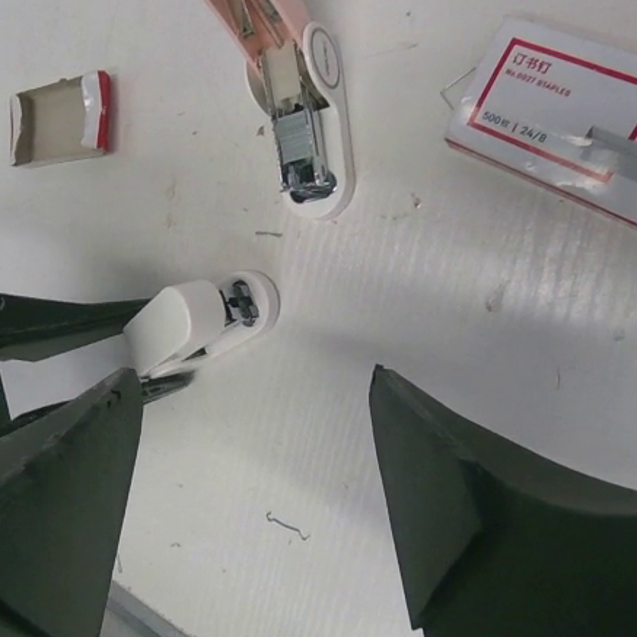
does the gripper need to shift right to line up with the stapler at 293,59 Yep.
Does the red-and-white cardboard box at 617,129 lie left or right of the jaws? I'm going with right.
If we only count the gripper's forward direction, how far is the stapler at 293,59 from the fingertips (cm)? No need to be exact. Estimated 11 centimeters.
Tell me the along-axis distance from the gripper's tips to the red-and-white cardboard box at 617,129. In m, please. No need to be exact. It's 0.05 meters.
